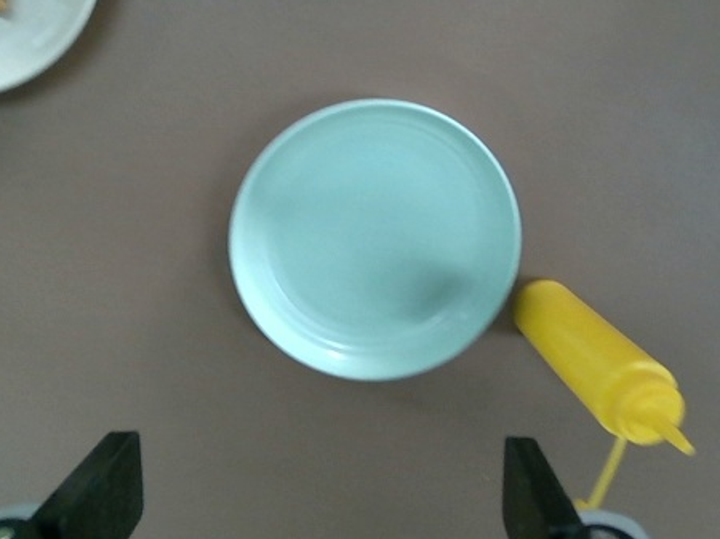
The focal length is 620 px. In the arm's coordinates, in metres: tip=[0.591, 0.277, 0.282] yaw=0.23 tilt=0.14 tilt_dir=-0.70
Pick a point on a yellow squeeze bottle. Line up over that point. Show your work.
Yellow squeeze bottle: pixel (592, 352)
Spot straight below the gripper: (314, 220)
Offset right in the image ≈ 0.163 m
Offset up in the image ≈ -0.065 m
Image right, in the arm's axes = (cos(yaw), sin(yaw)) = (cos(0.23), sin(0.23)) = (0.974, 0.228)
Image up, in the arm's axes = (-sin(yaw), cos(yaw)) = (-0.228, 0.974)
Move = offset right × image right + offset up × image up = 0.163 × (0.974, 0.228) + (-0.065) × (-0.228, 0.974) = (0.174, -0.026) m
Target = tip + move = (0.591, 0.277) + (0.174, -0.026) = (0.765, 0.251) m
Distance to move = √(0.174² + (-0.026)²) = 0.176 m
Lined up before the move (within 0.02 m)? 0.176 ≥ 0.02, so no
